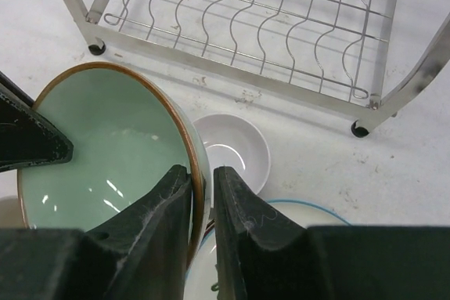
Query: Is the white bowl seen at x=234, y=141 positioned less than 6in from the arm's fingertips? Reply YES or NO.
Result: NO
Query: How long is a straight line from the fingertips to the large mint-green bowl seen at x=128, y=129? I need it in inches.
Result: Looks like 2.5in.
